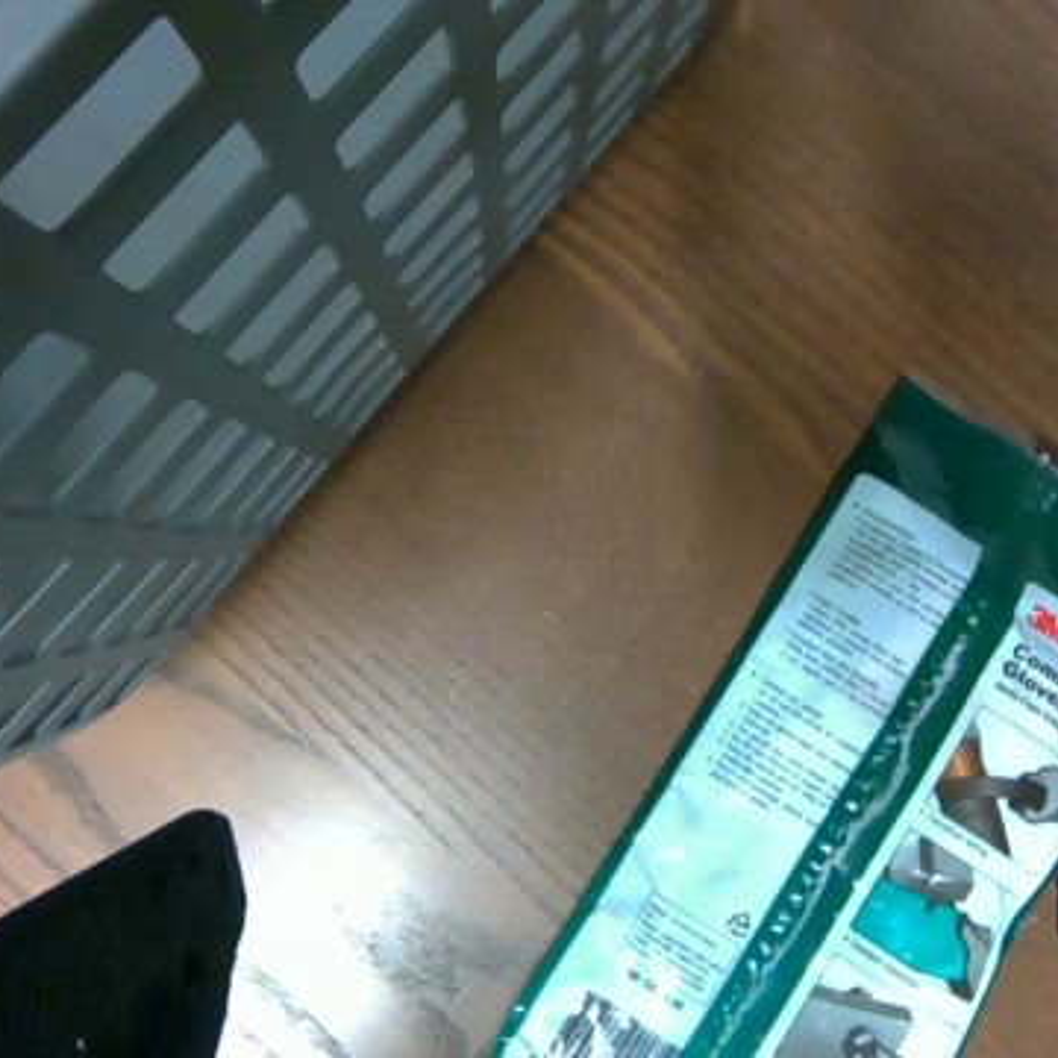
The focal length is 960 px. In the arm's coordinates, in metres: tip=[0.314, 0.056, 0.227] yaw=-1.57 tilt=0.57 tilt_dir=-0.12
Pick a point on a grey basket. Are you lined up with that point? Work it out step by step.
Grey basket: at (27, 412)
Where the gripper would land: (586, 704)
Gap right in the picture: about -0.080 m
Gap up in the picture: about 0.052 m
Picture right, in the arm's axes = (cos(yaw), sin(yaw)) = (cos(-1.57), sin(-1.57)) = (0.001, -1.000)
Picture up, in the arm's axes = (-sin(yaw), cos(yaw)) = (1.000, 0.001)
Move = gap right * picture right + gap up * picture up = -0.080 * (0.001, -1.000) + 0.052 * (1.000, 0.001) = (0.052, 0.080) m
Target = tip + move = (0.314, 0.056) + (0.052, 0.080) = (0.366, 0.136) m
Distance to move = sqrt(0.052^2 + 0.080^2) = 0.095 m
Lined up (within 0.02 m)? 0.095 >= 0.02, so no
